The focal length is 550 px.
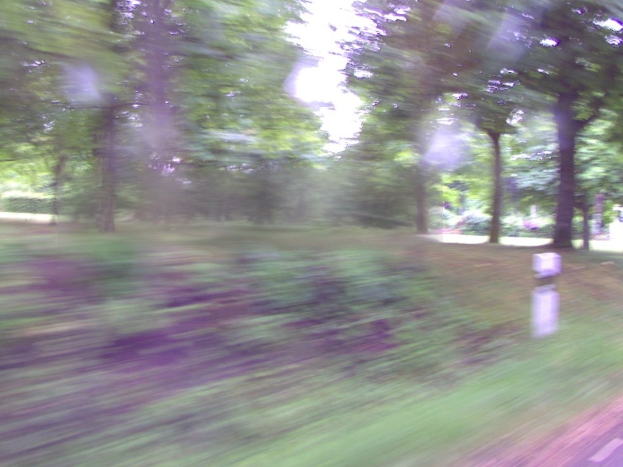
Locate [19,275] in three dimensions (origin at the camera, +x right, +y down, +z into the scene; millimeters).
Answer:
(-2857, 399, 5025)

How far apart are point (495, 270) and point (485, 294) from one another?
4.35 feet

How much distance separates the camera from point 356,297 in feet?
22.4

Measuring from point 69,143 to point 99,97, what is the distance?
19.1m

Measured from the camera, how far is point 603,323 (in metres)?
8.48

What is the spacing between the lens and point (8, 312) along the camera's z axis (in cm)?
414

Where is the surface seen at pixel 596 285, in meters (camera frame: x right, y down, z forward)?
(4.84, 0.86, 10.55)

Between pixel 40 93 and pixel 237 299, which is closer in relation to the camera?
pixel 40 93

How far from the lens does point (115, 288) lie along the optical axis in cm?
500

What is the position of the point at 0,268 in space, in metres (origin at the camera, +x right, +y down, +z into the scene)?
(-3.00, 0.33, 4.94)

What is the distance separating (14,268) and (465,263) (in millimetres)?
7389

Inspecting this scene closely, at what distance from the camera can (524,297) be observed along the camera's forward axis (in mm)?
9108

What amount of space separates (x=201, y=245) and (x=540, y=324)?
209 inches

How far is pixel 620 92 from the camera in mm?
16542

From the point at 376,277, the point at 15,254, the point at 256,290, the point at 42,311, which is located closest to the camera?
the point at 42,311

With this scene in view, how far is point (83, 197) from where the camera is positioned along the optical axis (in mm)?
4627

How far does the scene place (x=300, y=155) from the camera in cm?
2757

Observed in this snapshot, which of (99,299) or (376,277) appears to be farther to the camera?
(376,277)

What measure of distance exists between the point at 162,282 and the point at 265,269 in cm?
133

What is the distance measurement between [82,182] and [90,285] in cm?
111

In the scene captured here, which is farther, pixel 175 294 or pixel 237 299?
pixel 237 299

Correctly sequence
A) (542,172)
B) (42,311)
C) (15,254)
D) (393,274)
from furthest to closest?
1. (542,172)
2. (393,274)
3. (15,254)
4. (42,311)

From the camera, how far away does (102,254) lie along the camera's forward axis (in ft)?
17.2
